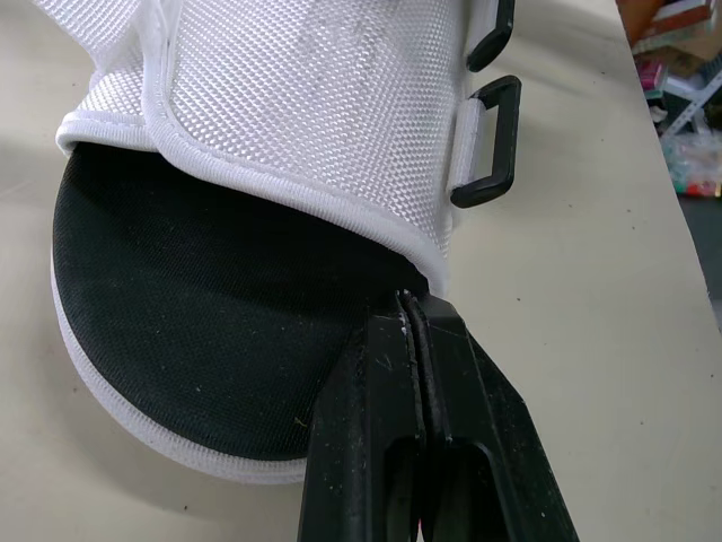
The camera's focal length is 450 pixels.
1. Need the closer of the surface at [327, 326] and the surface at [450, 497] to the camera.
the surface at [450, 497]
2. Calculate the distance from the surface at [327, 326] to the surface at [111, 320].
1.7 in
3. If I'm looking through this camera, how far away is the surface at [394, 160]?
3.7 in
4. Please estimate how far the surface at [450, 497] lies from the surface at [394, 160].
2.5 in
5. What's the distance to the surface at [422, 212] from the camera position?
3.7 in
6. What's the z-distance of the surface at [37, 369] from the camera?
4.0 in
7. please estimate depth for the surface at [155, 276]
3.6 in
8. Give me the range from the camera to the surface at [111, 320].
3.4 in
